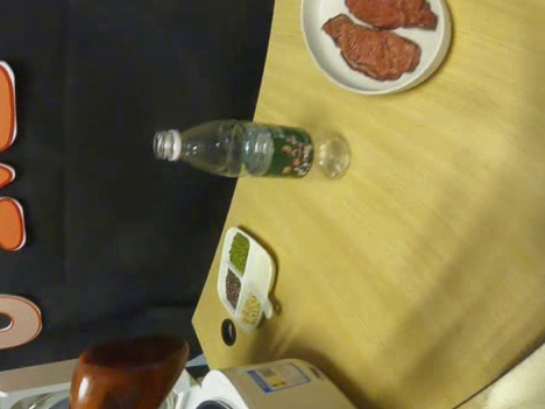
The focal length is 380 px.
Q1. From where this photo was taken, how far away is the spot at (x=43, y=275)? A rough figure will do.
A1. approx. 23in

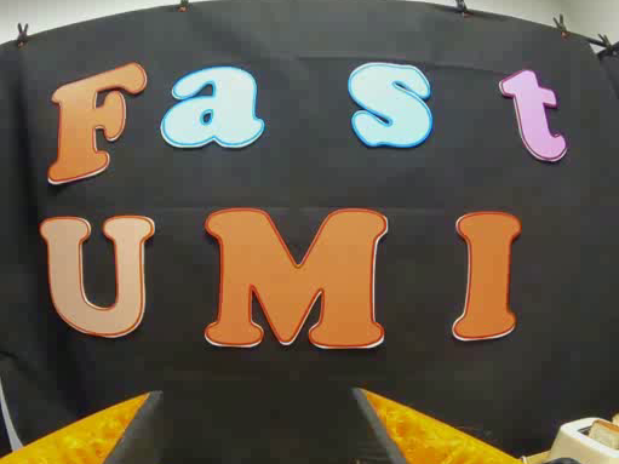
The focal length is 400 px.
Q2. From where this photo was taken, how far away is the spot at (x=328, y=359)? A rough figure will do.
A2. approx. 28in

